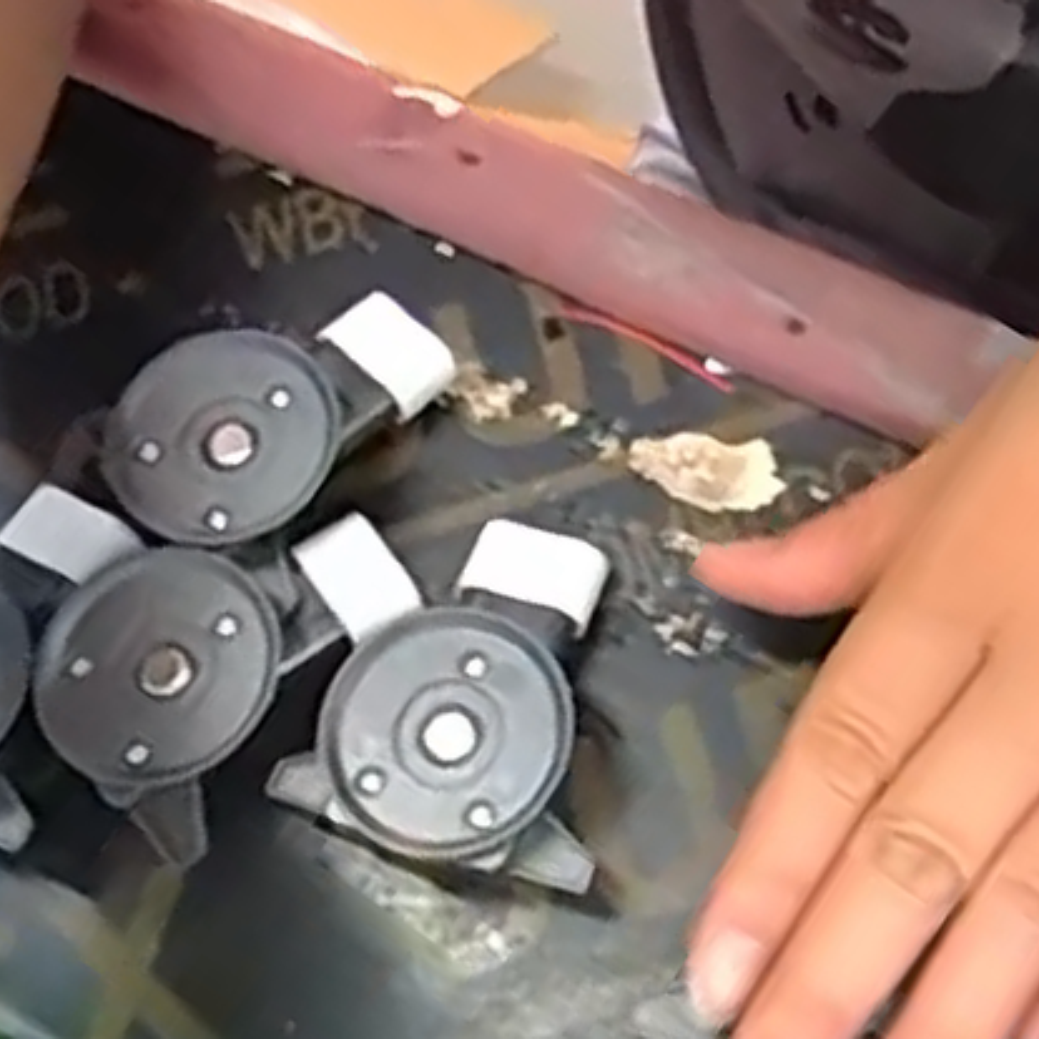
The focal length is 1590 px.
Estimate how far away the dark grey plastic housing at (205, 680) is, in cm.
29.5
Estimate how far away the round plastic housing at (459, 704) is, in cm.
28.8
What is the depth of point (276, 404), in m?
0.298
